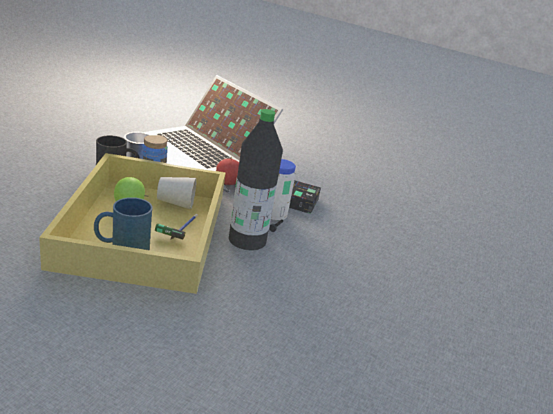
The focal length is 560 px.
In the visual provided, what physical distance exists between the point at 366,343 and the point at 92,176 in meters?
0.708

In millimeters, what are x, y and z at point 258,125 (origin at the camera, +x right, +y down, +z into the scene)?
(-37, -167, 1139)

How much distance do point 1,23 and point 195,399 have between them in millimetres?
2335

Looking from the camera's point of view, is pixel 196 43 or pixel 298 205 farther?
pixel 196 43

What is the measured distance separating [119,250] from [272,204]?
0.345 meters

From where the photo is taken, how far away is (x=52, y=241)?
1034 millimetres

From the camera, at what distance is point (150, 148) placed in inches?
54.31

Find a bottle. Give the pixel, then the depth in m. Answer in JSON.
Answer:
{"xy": [256, 185], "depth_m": 1.164}

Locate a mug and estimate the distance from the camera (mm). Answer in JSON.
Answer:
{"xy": [128, 225], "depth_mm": 1092}

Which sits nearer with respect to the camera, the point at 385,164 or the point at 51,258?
the point at 51,258

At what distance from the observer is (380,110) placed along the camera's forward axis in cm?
231.9

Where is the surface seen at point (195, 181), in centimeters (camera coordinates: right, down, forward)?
(-19.8, -6.3, 136.0)

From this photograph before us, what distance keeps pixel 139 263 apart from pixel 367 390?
1.547ft

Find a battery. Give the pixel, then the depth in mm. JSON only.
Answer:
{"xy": [170, 231], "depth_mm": 1213}

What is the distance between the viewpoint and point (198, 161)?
1.576m

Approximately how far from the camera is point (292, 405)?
2.877 ft

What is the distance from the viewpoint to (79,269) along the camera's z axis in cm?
106.3

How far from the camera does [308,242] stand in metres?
1.312

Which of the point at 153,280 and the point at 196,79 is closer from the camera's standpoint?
the point at 153,280

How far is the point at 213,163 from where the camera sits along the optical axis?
157.8 centimetres

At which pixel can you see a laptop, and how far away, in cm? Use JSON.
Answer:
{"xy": [216, 126], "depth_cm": 171.6}
